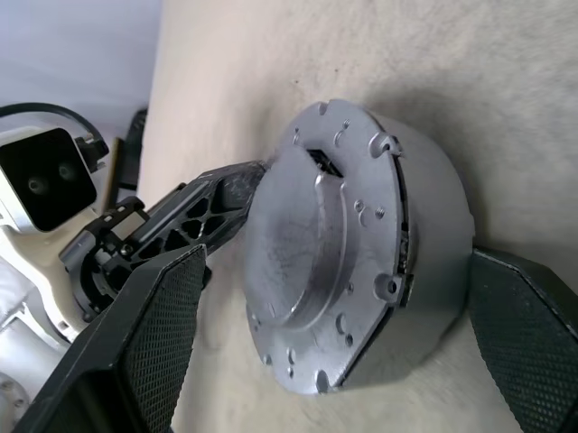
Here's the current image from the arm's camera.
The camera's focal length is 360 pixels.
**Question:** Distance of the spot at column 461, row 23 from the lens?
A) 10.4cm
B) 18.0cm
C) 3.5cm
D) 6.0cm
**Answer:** A)

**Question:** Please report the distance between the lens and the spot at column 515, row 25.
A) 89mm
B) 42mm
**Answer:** A)

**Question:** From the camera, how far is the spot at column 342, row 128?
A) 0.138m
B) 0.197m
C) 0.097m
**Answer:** C)

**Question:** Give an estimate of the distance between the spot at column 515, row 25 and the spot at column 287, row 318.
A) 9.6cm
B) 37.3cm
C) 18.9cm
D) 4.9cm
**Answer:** A)

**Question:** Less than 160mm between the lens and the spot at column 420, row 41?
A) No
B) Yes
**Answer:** B)

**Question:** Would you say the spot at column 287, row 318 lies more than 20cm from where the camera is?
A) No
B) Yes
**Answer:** A)

